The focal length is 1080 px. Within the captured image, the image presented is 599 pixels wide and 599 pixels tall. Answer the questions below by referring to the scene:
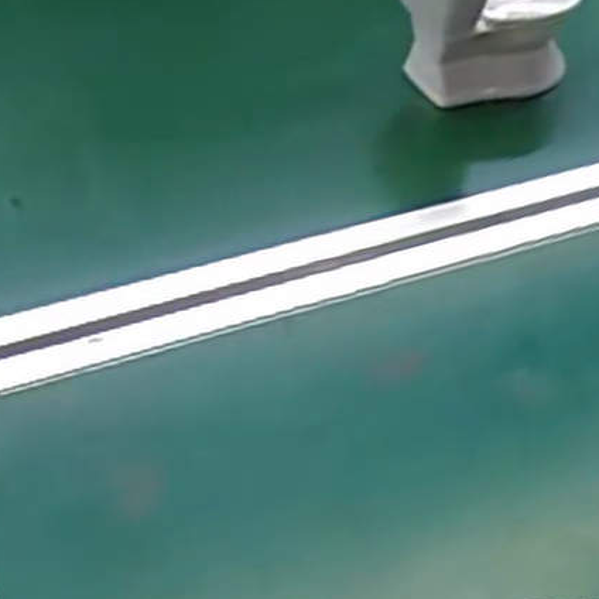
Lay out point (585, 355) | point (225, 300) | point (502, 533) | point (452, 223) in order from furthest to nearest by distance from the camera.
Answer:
point (502, 533) → point (585, 355) → point (452, 223) → point (225, 300)

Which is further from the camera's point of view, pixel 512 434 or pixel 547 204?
pixel 512 434

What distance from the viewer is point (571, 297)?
21.08 inches

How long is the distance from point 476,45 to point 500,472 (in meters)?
0.240

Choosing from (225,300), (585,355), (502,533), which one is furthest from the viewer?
(502,533)

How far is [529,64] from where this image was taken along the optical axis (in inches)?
22.22

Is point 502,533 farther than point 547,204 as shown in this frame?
Yes

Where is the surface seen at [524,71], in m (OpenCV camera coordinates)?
(0.119, -0.121, 0.565)

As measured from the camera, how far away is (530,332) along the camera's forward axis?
545 millimetres

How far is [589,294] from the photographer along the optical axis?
53.9 centimetres

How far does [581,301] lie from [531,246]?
0.222ft

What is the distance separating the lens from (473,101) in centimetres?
56.8

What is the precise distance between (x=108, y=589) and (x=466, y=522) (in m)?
0.209

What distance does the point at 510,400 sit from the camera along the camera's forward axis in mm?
578

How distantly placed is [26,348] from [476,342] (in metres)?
0.218

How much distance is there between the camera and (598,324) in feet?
1.840

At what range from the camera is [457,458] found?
595 mm

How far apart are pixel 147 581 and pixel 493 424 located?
0.201m

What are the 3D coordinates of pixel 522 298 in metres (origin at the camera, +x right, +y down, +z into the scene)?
(0.110, 0.000, 0.522)

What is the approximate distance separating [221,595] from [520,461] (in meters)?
0.185

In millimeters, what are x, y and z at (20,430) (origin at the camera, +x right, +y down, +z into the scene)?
(-113, 54, 456)

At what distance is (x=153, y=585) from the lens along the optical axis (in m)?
0.555

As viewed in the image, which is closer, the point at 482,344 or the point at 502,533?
the point at 482,344
